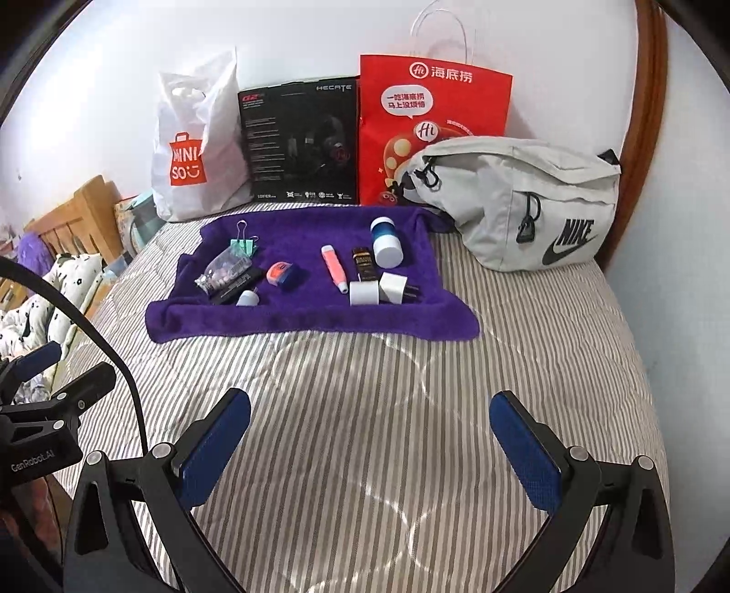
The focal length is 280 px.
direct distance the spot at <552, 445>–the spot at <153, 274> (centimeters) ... 53.9
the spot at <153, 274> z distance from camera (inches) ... 14.7
